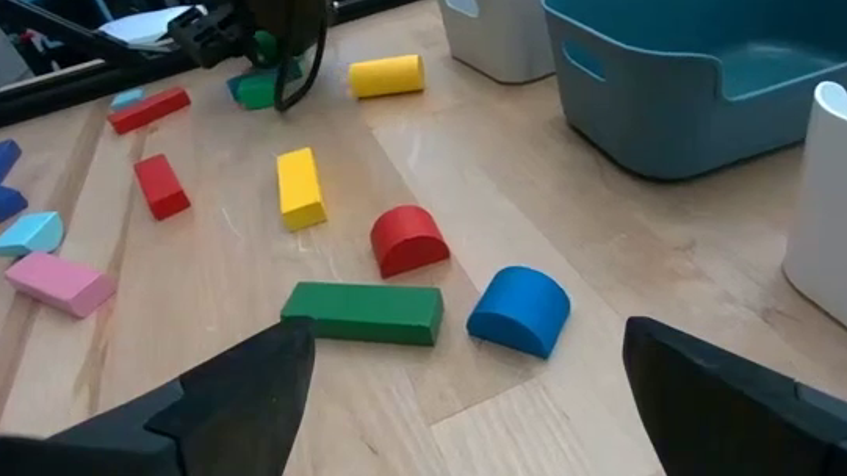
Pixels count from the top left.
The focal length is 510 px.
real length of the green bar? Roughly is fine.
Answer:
8 cm
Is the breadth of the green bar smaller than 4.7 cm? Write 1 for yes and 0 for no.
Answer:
1
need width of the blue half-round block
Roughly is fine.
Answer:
4 cm
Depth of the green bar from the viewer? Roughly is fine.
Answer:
23 cm
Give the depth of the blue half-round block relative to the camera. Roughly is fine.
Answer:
21 cm
